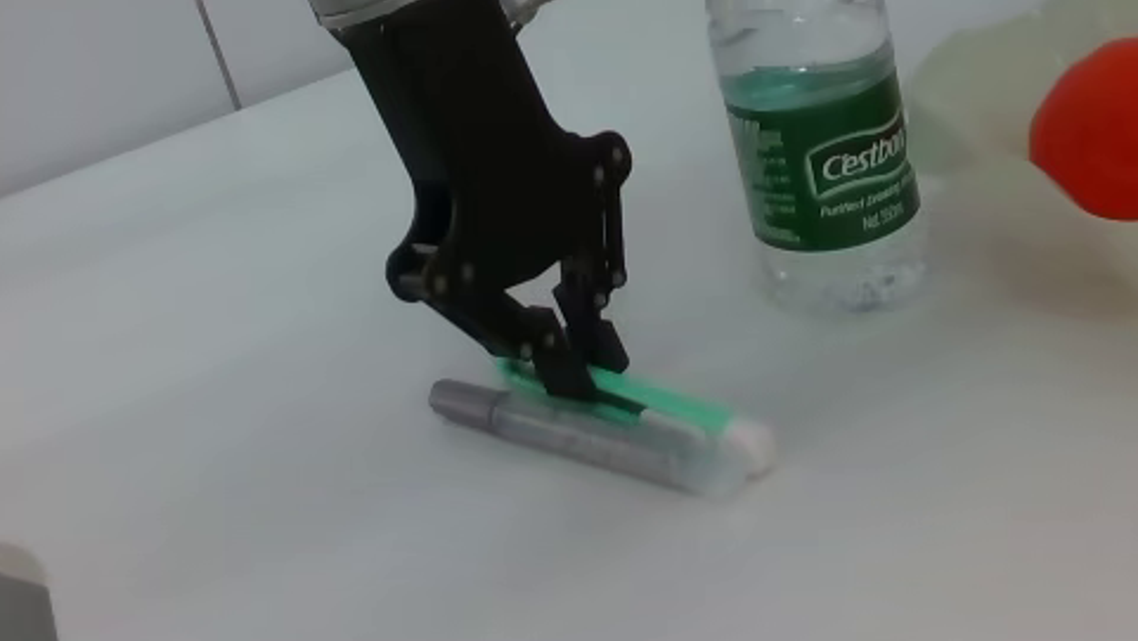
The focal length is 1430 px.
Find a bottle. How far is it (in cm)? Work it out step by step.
Position in the image: (803, 53)
Edges: (718, 71), (890, 41)
Apparent size = sqrt((890 - 718)^2 + (71 - 41)^2) = 175 px
Physical size: about 5.7 cm
Distance = focal length * physical size / apparent size = 1430 * 5.7 / 175 = 46.6 cm
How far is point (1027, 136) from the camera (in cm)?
51.6
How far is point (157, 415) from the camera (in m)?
0.565
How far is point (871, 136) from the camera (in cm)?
47.1
